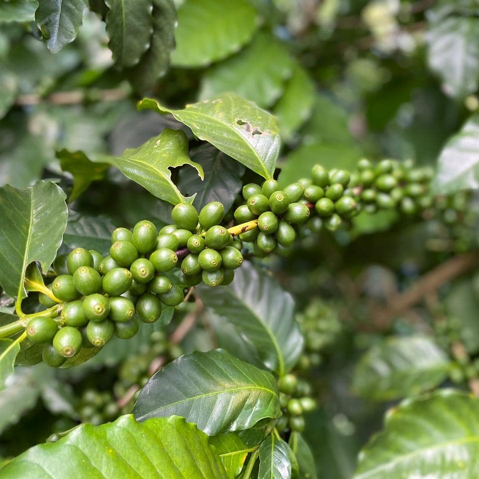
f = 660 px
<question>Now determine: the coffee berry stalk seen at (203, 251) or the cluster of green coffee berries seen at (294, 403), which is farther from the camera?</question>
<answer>cluster of green coffee berries</answer>
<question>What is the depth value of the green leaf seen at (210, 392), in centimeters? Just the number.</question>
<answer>32</answer>
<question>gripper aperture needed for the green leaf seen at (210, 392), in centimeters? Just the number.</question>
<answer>4</answer>
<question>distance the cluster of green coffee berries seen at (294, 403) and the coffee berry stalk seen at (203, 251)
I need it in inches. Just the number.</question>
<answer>5</answer>
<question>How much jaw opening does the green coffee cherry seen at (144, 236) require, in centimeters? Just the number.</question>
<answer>1</answer>
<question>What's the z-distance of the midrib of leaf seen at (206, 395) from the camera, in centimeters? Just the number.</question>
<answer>32</answer>
